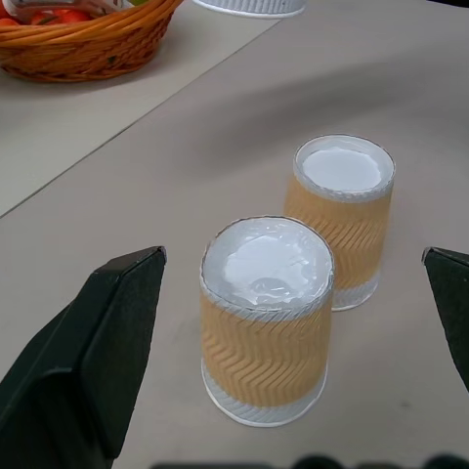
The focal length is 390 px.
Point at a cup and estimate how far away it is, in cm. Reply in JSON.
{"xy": [341, 185], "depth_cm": 19.9}
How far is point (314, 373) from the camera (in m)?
0.18
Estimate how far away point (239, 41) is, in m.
0.52
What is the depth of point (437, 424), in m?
0.19
